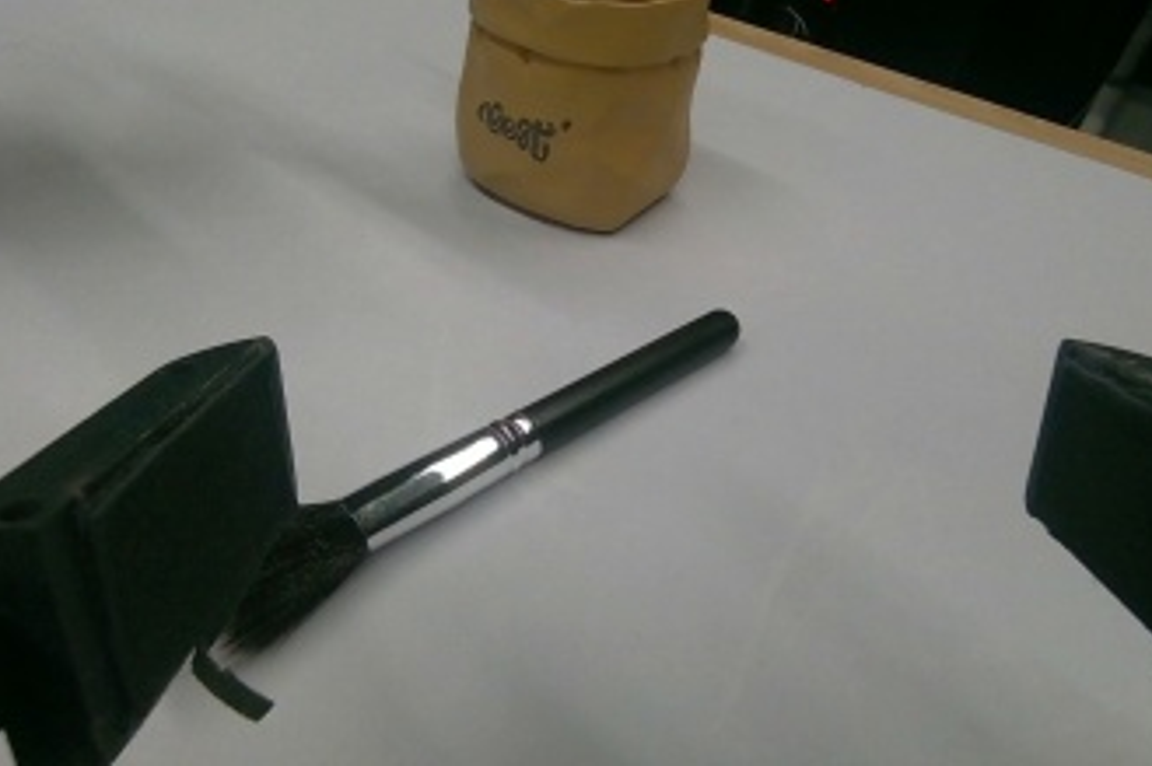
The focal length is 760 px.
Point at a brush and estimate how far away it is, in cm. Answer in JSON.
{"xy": [337, 529], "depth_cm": 15.0}
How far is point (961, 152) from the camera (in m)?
0.338
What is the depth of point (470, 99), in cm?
25.8
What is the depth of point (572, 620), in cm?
15.2
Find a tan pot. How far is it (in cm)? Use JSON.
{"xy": [586, 43], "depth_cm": 22.1}
